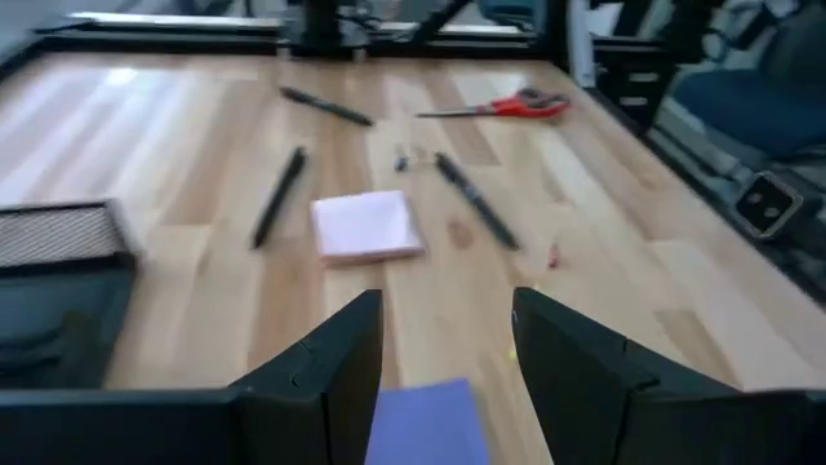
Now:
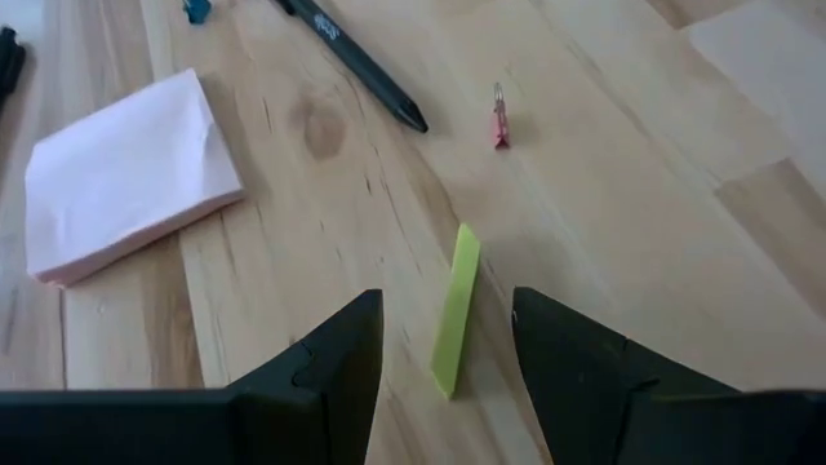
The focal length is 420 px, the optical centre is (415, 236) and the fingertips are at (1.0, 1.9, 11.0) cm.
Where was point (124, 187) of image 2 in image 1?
[363, 231]
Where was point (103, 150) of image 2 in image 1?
[353, 213]
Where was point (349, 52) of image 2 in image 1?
[481, 206]
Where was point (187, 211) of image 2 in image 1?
[395, 249]
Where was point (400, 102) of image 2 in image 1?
[504, 234]
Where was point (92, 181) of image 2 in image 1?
[348, 224]
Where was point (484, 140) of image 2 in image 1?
[543, 261]
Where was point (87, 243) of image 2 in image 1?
[345, 248]
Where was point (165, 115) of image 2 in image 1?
[385, 206]
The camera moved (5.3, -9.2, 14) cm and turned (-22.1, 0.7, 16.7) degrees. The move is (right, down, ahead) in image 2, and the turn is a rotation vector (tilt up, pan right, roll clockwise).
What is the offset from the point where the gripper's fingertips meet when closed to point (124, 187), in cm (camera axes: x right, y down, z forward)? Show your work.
Match in image 1: (363, 231)
Lens distortion: small
Corrected for the turn = (363, 231) rotated by (22.1, -0.7, -16.7) degrees = (330, 80)
Shift in x = 330 - 124 = 206 px
Pixels from centre = 330 - 415 = -85 px
Depth = (focal length · move right - pixels from centre · move ahead) / shift = (420 · 5.3 - (-85) · 14) / 206 = (2226 - (-1190)) / 206 = 3416 / 206 = 16.6 cm
Right of the camera ≈ -11.7 cm
Down from the camera ≈ -1.9 cm
From the fingertips = (right, down, depth) - fingertips = (-11.7, -1.9, 16.6) - (1.0, 1.9, 11.0) = (-12.7, -3.8, 5.6) cm
Would closing now pinch that exact spot? no
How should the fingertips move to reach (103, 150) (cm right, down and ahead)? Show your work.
Match in image 1: (353, 213)
Lens distortion: small
Corrected for the turn = (353, 213) rotated by (22.1, -0.7, -16.7) degrees = (312, 63)
Shift in x = 312 - 103 = 209 px
Pixels from centre = 312 - 415 = -103 px
Depth = (focal length · move right - pixels from centre · move ahead) / shift = (420 · 5.3 - (-103) · 14) / 209 = (2226 - (-1442)) / 209 = 3668 / 209 = 17.6 cm
Right of the camera ≈ -13.3 cm
Down from the camera ≈ -3.6 cm
From the fingertips = (right, down, depth) - fingertips = (-13.3, -3.6, 17.6) - (1.0, 1.9, 11.0) = (-14.3, -5.5, 6.6) cm
Would closing now pinch that exact spot? no
